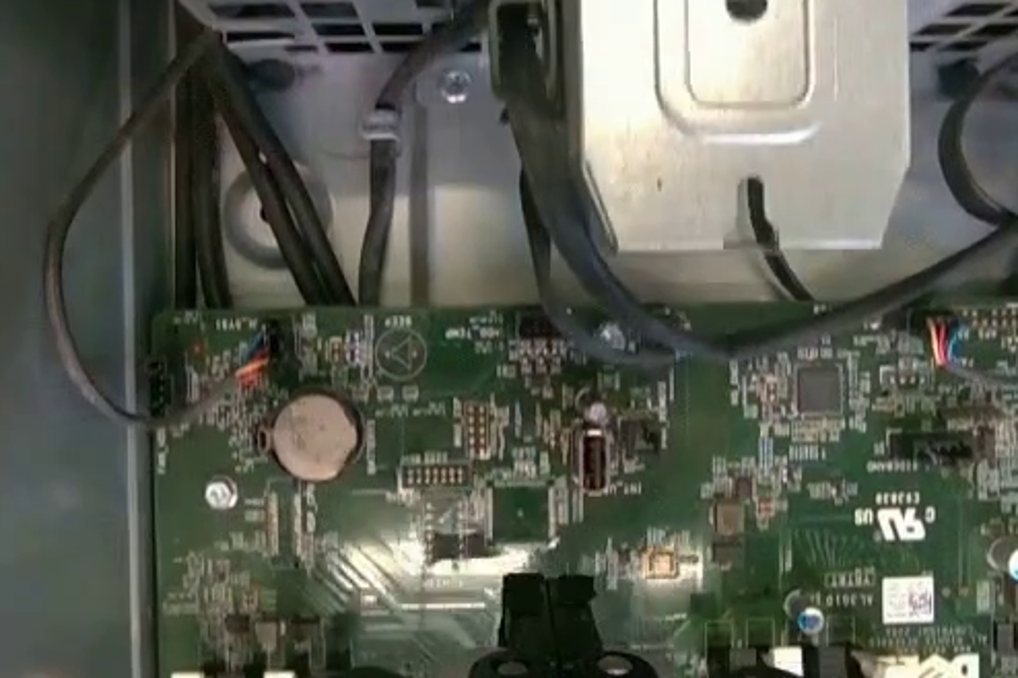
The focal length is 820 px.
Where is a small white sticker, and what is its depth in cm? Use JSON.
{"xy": [905, 596], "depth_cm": 20.4}
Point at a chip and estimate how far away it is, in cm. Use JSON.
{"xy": [819, 380], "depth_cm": 20.3}
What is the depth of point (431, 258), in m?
0.215
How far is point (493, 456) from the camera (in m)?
0.201
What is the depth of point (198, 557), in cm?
19.9
